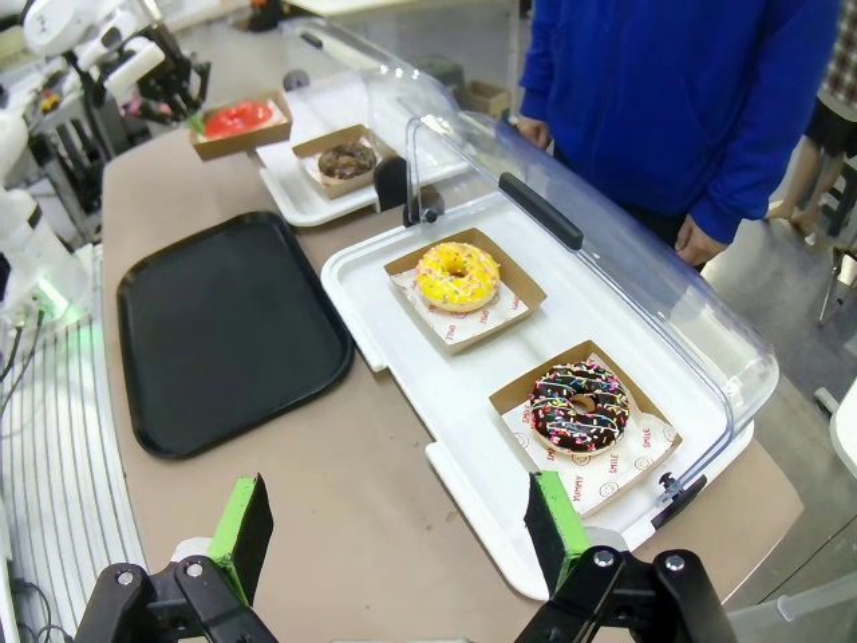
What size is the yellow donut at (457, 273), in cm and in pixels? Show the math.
Real size ≈ 9.1 cm
Edge pixels: (417, 277), (498, 277)
Apparent size = 498 - 417 = 81 px
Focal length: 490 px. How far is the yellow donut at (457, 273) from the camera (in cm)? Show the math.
Depth = focal length · real size / apparent size = 490 · 9.1 / 81 = 55.0 cm
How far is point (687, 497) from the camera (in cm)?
36.0
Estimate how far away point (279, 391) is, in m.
0.49
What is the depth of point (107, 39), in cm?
41.6
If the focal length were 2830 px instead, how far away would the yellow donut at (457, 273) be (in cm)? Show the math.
Depth = focal length · real size / apparent size = 2830 · 9.1 / 81 = 317.9 cm
